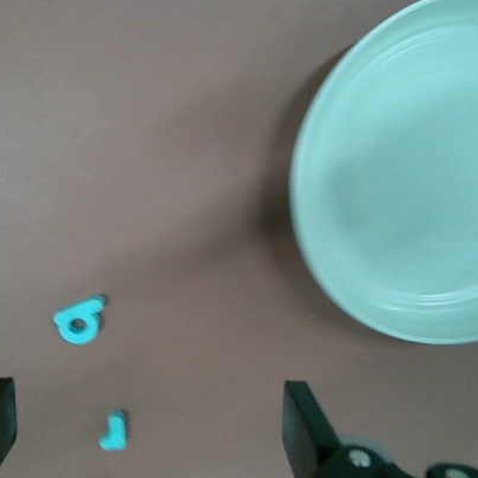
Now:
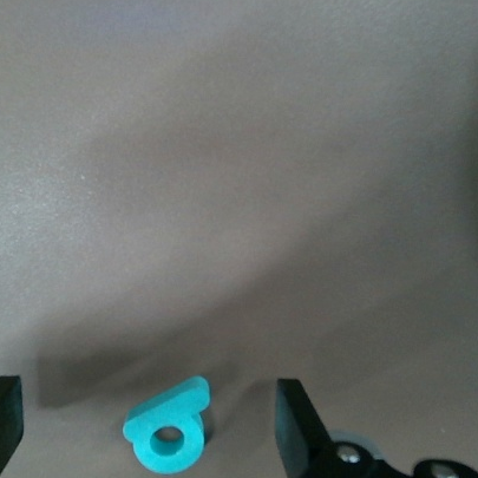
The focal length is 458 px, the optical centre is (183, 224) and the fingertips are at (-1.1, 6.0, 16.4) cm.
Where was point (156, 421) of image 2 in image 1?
[72, 316]
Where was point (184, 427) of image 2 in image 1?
[87, 319]
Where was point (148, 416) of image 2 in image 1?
[67, 313]
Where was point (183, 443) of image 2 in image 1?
[86, 328]
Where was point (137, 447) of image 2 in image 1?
[60, 328]
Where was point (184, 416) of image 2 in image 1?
[87, 314]
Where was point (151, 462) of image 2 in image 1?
[68, 336]
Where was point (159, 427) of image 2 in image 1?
[74, 319]
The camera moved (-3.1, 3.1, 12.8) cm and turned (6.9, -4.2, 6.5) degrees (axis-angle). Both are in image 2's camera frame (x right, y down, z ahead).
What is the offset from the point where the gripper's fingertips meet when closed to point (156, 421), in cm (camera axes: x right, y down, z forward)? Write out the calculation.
In image 1: (72, 316)
Lens distortion: small
With the camera's turn undone = (72, 316) rotated by (-6.9, 4.2, -6.5) degrees = (118, 384)
Parallax in x = 118 − 156 = -38 px
Pixels from centre = 118 − 183 = -65 px
Depth = (focal length × move right − pixels from centre × move ahead) / parallax = (458 × (-3.1) − (-65) × 12.8) / (-38) = (-1419.8 − (-832)) / (-38) = -587.8 / (-38) = 15.5 cm
Right of the camera = (x − centre x) × depth / focal length = (156 − 183) × 15.5 / 458 = -0.9 cm
Down from the camera = (y − centre y) × depth / focal length = (421 − 224) × 15.5 / 458 = 6.7 cm
Offset = (right, down, depth) − fingertips = (-0.9, 6.7, 15.5) − (-1.1, 6.0, 16.4) = (0.2, 0.7, -0.9) cm
Between the fingers? yes
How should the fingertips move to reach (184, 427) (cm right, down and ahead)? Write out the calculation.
In image 1: (87, 319)
Lens distortion: small
With the camera's turn undone = (87, 319) rotated by (-6.9, 4.2, -6.5) degrees = (134, 385)
Parallax in x = 134 − 184 = -50 px
Pixels from centre = 134 − 183 = -49 px
Depth = (focal length × move right − pixels from centre × move ahead) / parallax = (458 × (-3.1) − (-49) × 12.8) / (-50) = (-1419.8 − (-627.2)) / (-50) = -792.6 / (-50) = 15.9 cm
Right of the camera = (x − centre x) × depth / focal length = (184 − 183) × 15.9 / 458 = 0.0 cm
Down from the camera = (y − centre y) × depth / focal length = (427 − 224) × 15.9 / 458 = 7.0 cm
Offset = (right, down, depth) − fingertips = (0.0, 7.0, 15.9) − (-1.1, 6.0, 16.4) = (1.1, 1.0, -0.5) cm
Between the fingers? maybe
